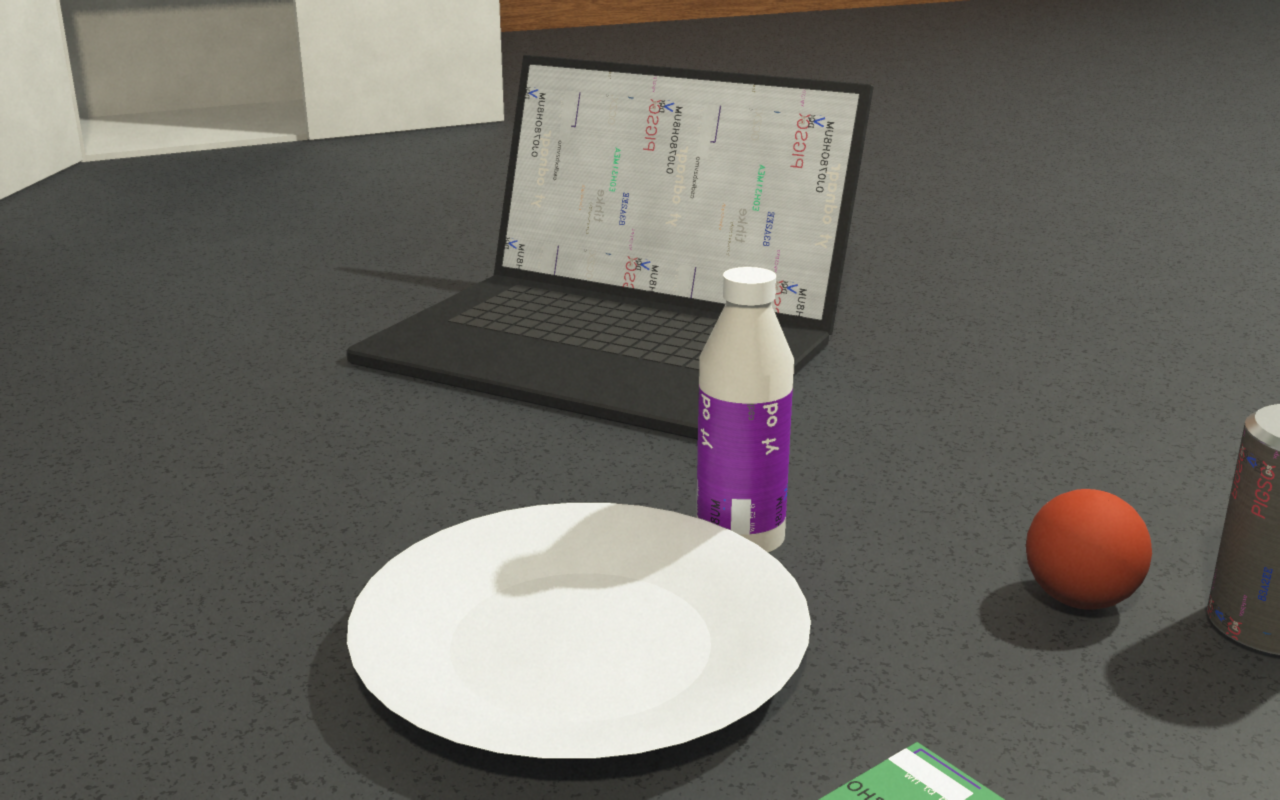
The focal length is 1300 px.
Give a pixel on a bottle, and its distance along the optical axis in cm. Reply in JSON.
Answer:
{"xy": [745, 413], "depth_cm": 74.9}

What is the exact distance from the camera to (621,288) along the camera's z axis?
1.192 m

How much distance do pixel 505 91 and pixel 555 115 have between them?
1.039 m

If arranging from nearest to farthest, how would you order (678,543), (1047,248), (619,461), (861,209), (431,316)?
(678,543), (619,461), (431,316), (1047,248), (861,209)

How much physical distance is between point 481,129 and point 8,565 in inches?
49.59

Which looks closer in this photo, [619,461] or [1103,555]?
[1103,555]

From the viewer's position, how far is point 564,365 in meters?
1.036

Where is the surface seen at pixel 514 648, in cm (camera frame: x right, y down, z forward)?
(-6.6, 13.2, 69.0)

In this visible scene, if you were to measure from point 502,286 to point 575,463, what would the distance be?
35.9 centimetres

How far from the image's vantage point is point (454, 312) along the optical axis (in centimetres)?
115.1

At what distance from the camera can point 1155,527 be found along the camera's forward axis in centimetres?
81.9

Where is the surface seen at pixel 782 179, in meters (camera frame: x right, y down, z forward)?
(0.122, -0.189, 1.119)

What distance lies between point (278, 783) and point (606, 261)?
685 millimetres

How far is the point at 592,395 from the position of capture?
3.219 ft

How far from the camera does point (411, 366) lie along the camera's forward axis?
3.409 feet

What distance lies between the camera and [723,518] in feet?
2.557

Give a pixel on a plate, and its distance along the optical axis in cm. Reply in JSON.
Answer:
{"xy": [578, 630], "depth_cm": 70.5}

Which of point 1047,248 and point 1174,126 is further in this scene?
point 1174,126

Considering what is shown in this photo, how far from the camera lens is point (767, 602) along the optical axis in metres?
0.708
